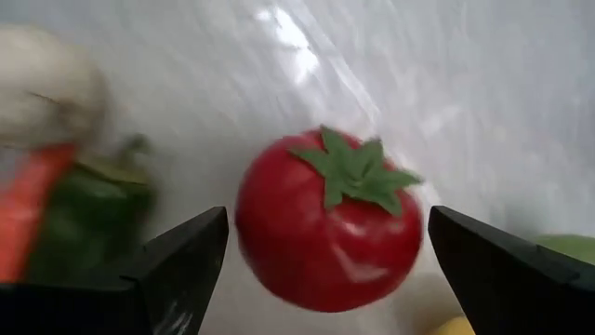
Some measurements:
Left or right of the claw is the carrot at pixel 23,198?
left

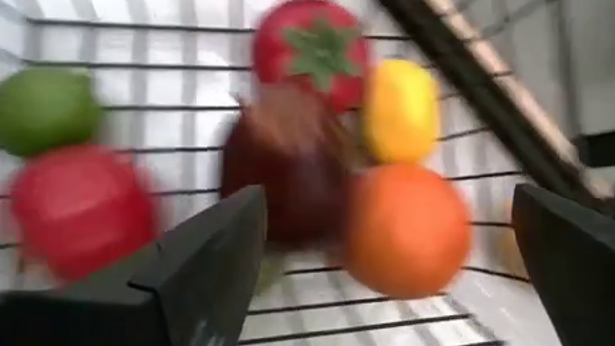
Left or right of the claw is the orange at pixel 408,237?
right

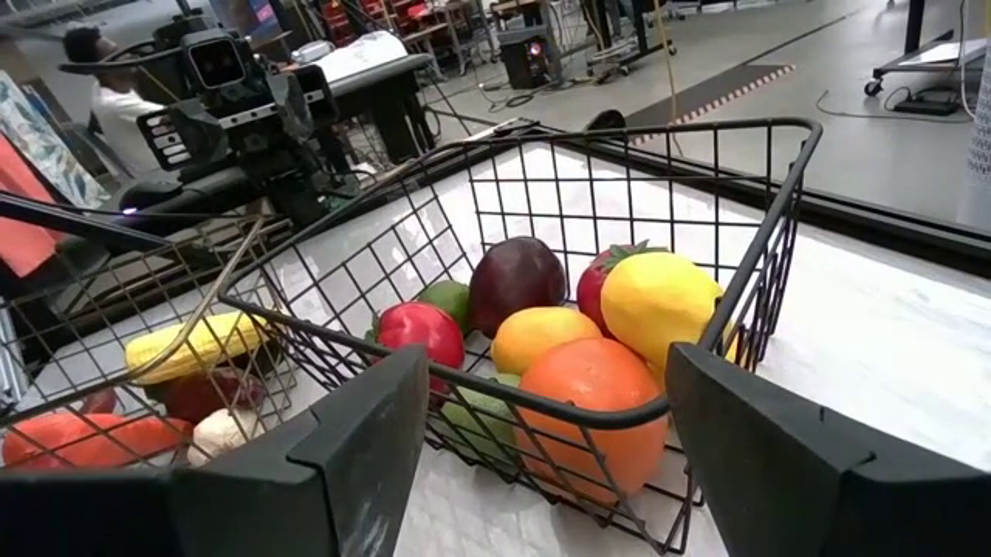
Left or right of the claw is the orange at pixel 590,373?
right

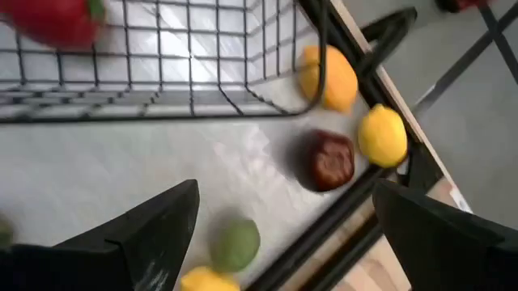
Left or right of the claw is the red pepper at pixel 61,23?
left

